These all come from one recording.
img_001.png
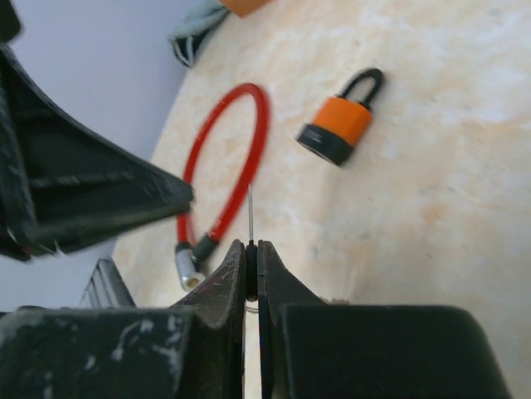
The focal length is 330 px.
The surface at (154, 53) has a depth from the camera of 69 cm.
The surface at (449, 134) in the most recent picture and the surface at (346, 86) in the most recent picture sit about 9 cm from each other.
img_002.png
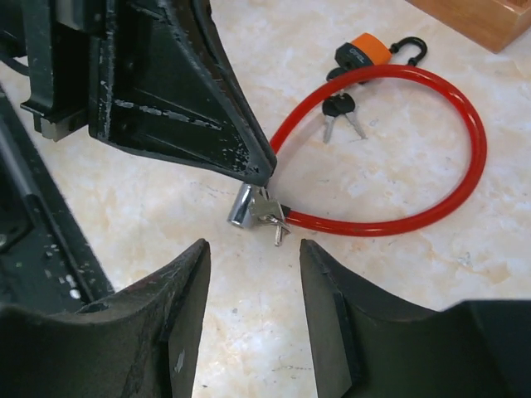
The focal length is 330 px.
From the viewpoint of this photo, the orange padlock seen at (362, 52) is 33 cm away.
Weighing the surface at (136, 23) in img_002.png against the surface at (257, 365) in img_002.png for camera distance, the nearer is the surface at (136, 23) in img_002.png.
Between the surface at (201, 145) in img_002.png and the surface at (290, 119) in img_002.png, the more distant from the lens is the surface at (290, 119) in img_002.png.
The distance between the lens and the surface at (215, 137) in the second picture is 16 cm.
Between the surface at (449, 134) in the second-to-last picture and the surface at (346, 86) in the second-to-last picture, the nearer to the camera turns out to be the surface at (449, 134) in the second-to-last picture.
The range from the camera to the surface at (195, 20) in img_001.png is 60 cm.
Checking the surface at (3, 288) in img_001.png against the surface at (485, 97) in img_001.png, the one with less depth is the surface at (485, 97) in img_001.png.
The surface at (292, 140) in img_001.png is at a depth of 29 cm.
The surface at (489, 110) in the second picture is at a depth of 31 cm.
